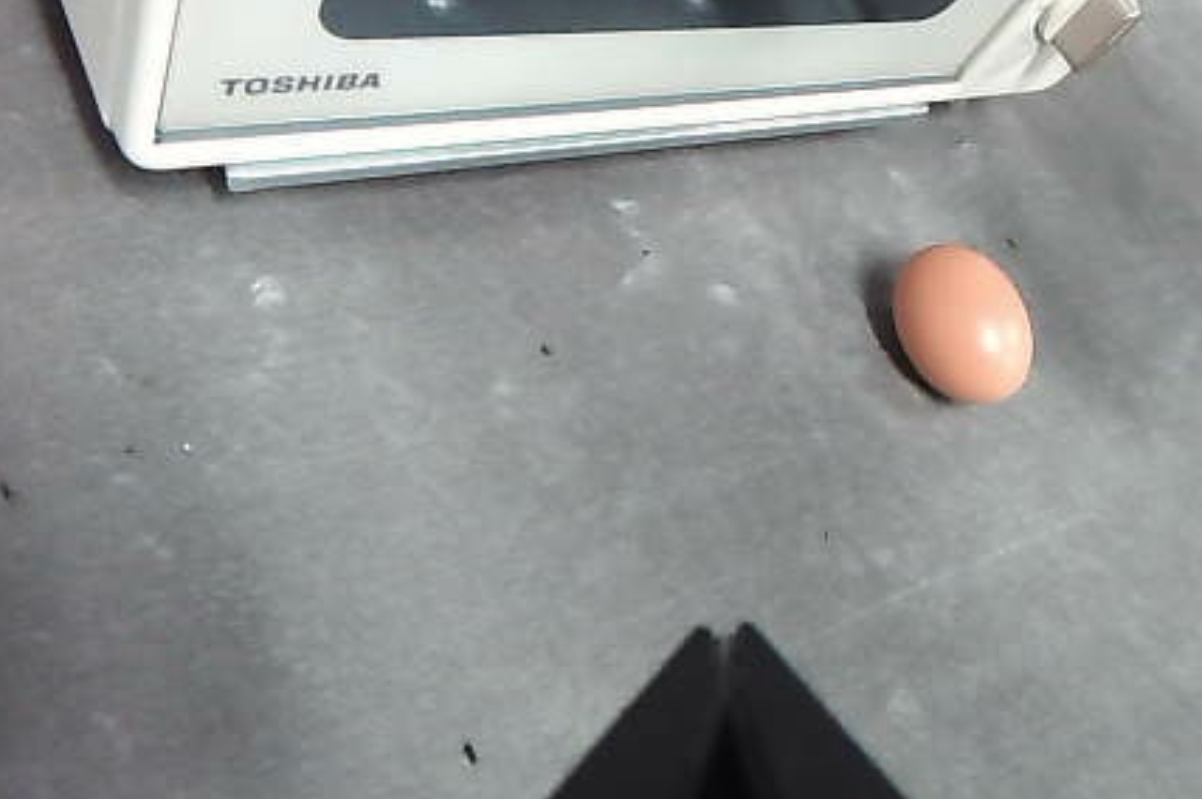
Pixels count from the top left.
(1) Estimate the egg near (961, 308)'s real width, not how big it looks in the image. [metres] Just the number.
Solution: 0.048
